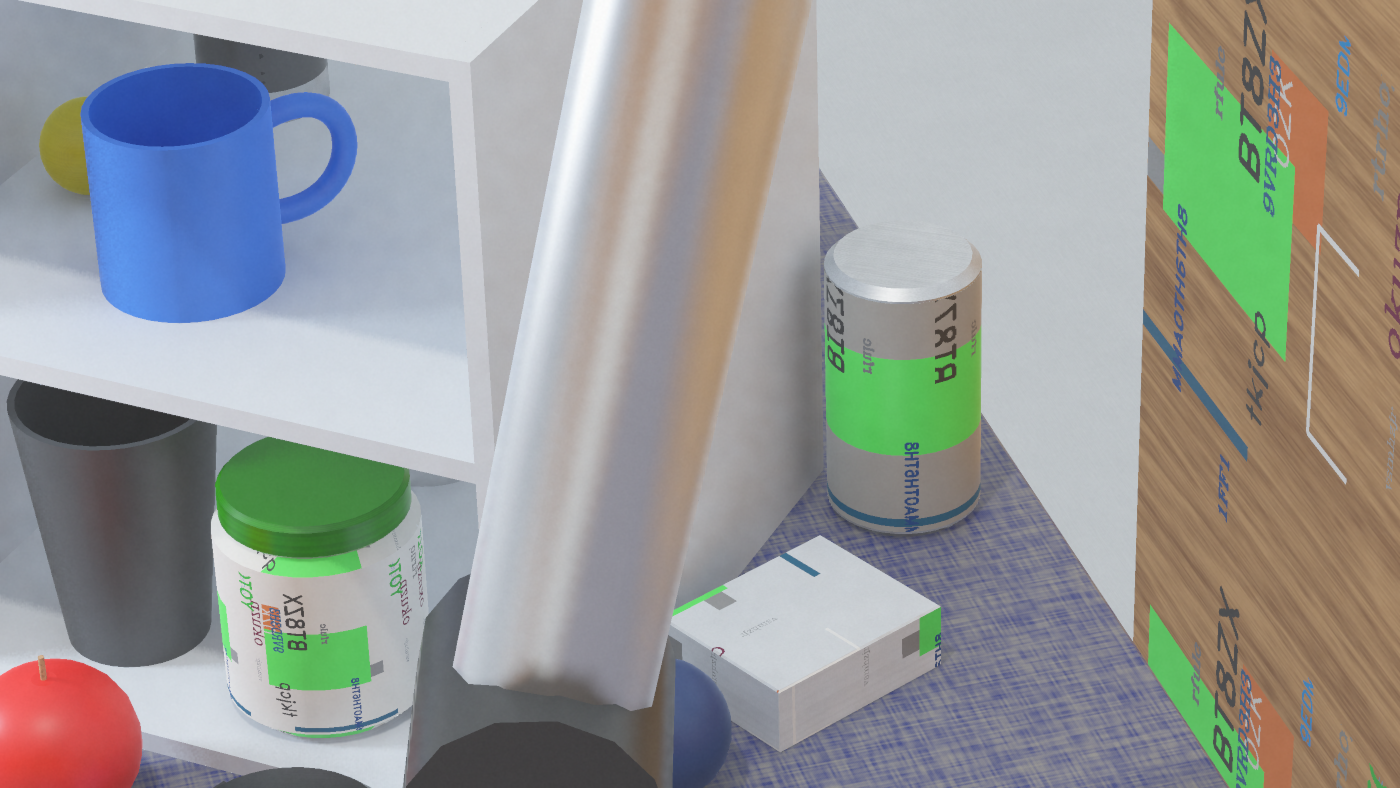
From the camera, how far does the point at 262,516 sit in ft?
5.316

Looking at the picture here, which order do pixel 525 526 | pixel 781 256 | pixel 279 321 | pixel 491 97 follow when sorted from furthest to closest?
pixel 781 256 > pixel 279 321 > pixel 491 97 > pixel 525 526

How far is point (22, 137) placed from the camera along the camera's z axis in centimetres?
173.0

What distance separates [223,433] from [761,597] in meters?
0.293

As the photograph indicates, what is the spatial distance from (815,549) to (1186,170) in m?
0.462

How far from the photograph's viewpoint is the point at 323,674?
5.391ft

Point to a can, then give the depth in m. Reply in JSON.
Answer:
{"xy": [903, 377], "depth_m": 1.748}

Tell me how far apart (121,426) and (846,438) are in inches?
11.95

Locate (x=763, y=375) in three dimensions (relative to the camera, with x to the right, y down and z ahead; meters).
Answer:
(0.026, -0.008, 1.753)

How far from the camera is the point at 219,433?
1865mm

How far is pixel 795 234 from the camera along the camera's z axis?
175.4 cm

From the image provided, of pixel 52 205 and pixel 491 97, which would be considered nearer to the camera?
pixel 491 97

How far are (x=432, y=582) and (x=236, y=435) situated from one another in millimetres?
152

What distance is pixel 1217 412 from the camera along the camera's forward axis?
83.79 inches

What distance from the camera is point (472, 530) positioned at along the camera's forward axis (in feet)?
5.878

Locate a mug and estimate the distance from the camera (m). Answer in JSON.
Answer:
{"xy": [197, 188], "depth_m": 1.593}

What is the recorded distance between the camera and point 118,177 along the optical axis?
1595 mm

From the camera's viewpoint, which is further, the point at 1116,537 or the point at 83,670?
the point at 1116,537

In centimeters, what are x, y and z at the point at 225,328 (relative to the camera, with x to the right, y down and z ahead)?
(-18.2, -2.5, 161.7)
